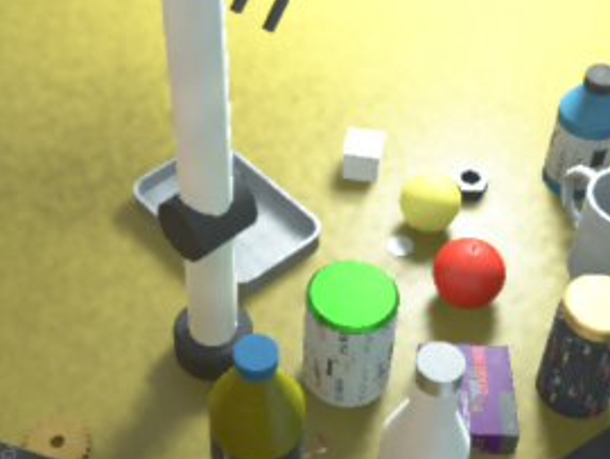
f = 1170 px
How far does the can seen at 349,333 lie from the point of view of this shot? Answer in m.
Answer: The z-distance from the camera to the can seen at 349,333 is 0.908 metres.
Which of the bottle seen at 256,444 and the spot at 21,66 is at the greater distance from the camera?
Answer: Between the bottle seen at 256,444 and the spot at 21,66, the more distant from the lens is the spot at 21,66.
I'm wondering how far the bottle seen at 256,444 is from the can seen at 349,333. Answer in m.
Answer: A string stretched from the can seen at 349,333 to the bottle seen at 256,444 would measure 0.146 metres.
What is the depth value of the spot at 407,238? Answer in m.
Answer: The z-distance from the camera to the spot at 407,238 is 1.113 metres.
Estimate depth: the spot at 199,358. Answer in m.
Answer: The spot at 199,358 is at a depth of 0.976 metres.
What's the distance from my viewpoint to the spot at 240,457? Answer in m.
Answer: The spot at 240,457 appears at a camera distance of 0.809 metres.
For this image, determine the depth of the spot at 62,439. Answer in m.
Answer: In camera coordinates, the spot at 62,439 has a depth of 0.954 metres.
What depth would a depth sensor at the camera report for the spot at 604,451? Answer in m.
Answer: As far as I can tell, the spot at 604,451 is 0.934 metres from the camera.
